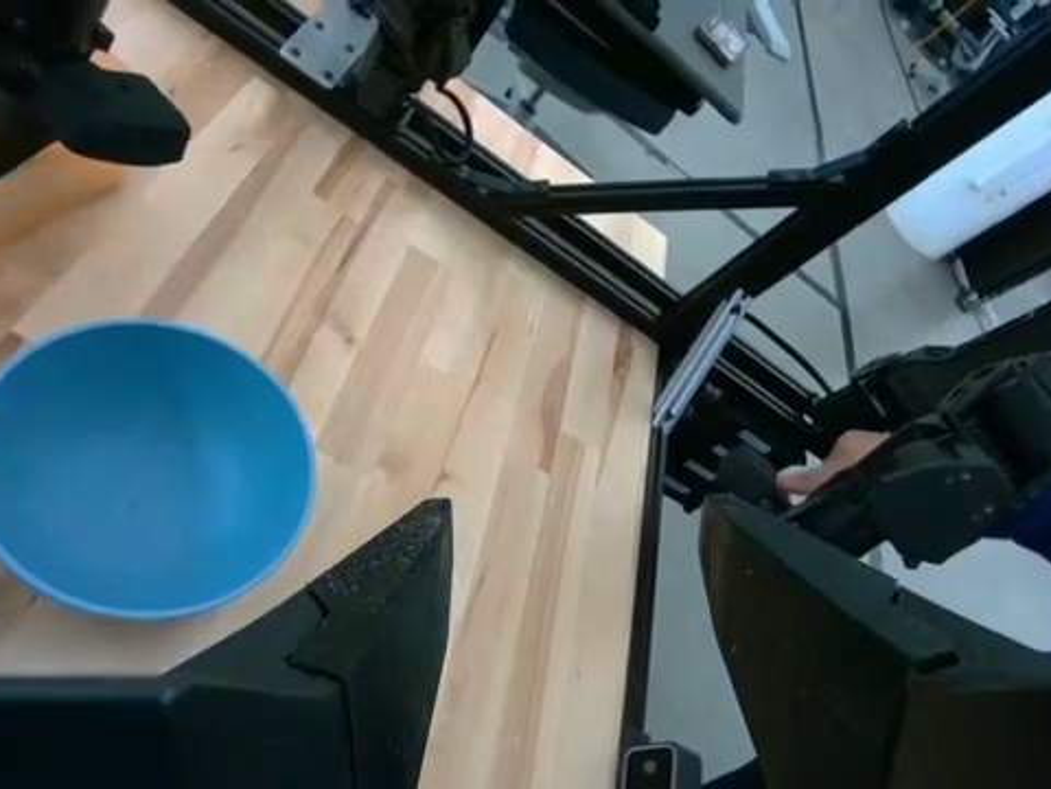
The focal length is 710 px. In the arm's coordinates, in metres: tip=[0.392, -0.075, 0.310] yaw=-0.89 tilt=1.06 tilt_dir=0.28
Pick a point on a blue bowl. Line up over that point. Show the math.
Blue bowl: pixel (136, 459)
Spot straight below the gripper: (152, 756)
Gap right in the image ≈ -0.047 m
Gap up in the image ≈ 0.141 m
Image right, in the arm's axes = (cos(yaw), sin(yaw)) = (cos(-0.89), sin(-0.89)) = (0.629, -0.777)
Image up, in the arm's axes = (-sin(yaw), cos(yaw)) = (0.777, 0.629)
Move = gap right * image right + gap up * image up = -0.047 * (0.629, -0.777) + 0.141 * (0.777, 0.629) = (0.080, 0.125) m
Target = tip + move = (0.392, -0.075) + (0.080, 0.125) = (0.472, 0.050) m
Length of the move = sqrt(0.080^2 + 0.125^2) = 0.148 m
Lined up already (within 0.02 m)? 0.148 >= 0.02, so no
